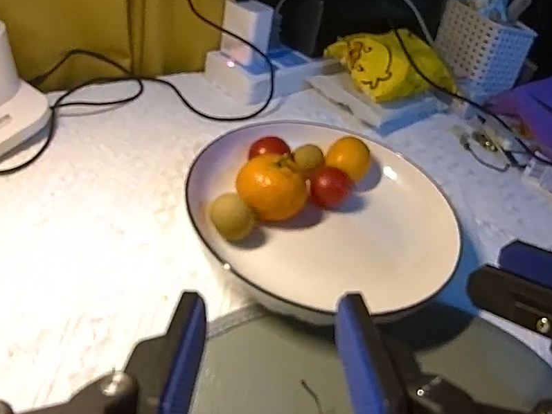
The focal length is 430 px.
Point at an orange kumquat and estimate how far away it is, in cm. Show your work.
Pixel: (348, 157)
Opposite edges: (330, 144), (368, 168)
Span in pixels = sqrt((368 - 330)**2 + (168 - 144)**2) = 45 px
True span ~ 3.3 cm
Depth = focal length * true span / span in pixels = 430 * 3.3 / 45 = 31.5 cm
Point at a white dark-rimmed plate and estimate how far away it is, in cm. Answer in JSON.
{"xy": [410, 250], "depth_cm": 27.0}
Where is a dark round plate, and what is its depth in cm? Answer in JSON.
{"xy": [257, 376], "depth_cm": 19.5}
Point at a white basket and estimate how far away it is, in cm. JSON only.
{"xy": [485, 47], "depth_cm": 43.3}
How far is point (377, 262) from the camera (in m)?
0.261
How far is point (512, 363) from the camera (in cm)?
22.0
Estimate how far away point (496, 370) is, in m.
0.215
